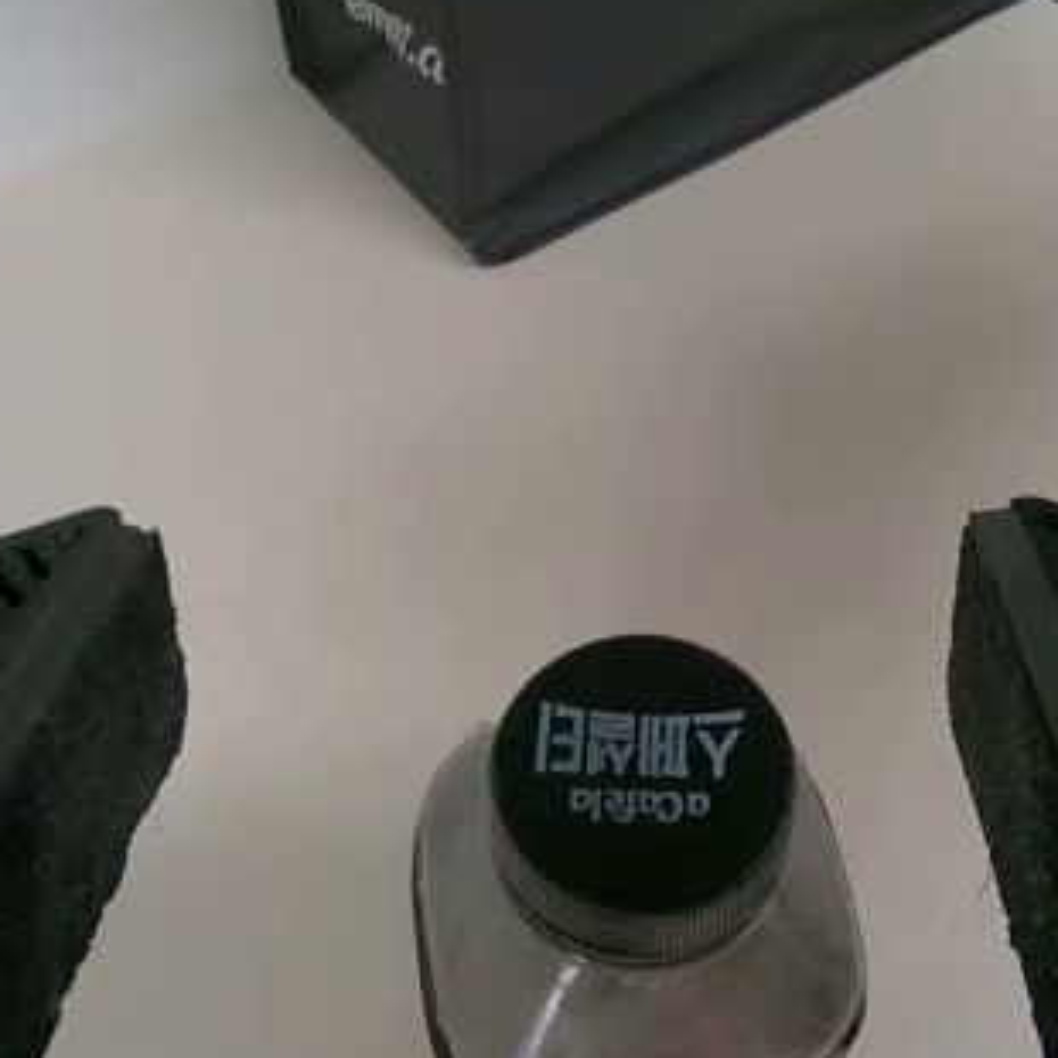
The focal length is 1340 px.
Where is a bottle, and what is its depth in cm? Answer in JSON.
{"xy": [643, 970], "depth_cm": 16.9}
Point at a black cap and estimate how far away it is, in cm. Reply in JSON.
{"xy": [643, 776], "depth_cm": 16.4}
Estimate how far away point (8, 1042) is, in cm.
8.8
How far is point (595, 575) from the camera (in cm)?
37.8
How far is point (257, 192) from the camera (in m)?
0.469
